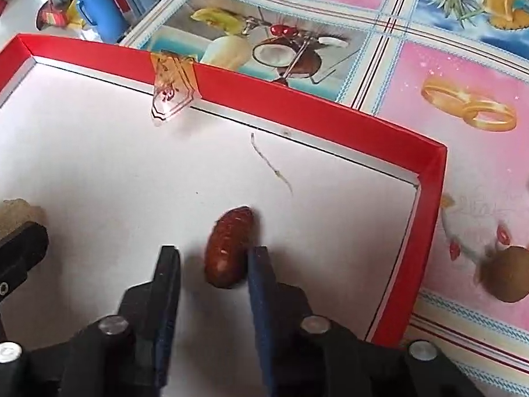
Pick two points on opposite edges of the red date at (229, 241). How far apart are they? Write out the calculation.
Actual span ≈ 3.1 cm
Edges: (221, 288), (235, 208)
Span in the image = √((235 - 221)² + (288 - 208)²) = 81 px
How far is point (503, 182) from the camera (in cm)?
12.1
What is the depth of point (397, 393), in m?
0.06
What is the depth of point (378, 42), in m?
0.18
